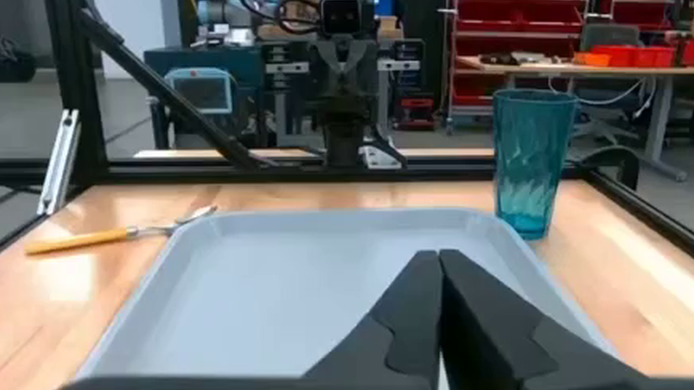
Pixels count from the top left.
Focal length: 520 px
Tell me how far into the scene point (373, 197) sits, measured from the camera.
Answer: About 69.5 centimetres
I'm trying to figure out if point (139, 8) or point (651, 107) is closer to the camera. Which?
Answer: Point (651, 107)
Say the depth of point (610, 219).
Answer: About 61.7 centimetres
